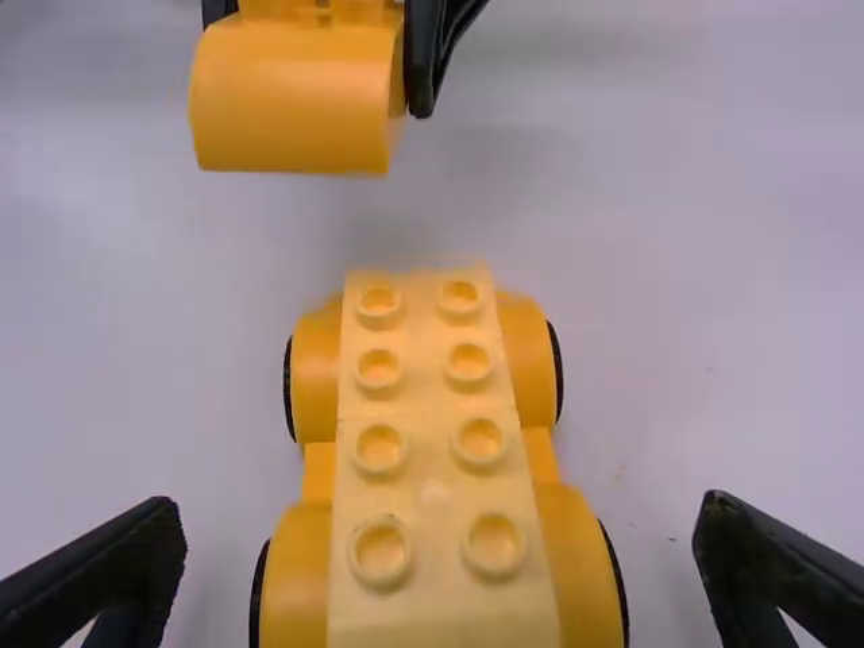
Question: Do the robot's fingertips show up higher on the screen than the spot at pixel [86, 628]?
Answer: Yes.

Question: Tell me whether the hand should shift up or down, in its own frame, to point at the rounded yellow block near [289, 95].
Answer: Up.

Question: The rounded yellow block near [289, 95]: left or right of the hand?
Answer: Left.

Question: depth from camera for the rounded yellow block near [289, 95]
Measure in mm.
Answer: 83 millimetres.

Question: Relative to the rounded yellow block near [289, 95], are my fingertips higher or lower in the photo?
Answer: Lower.

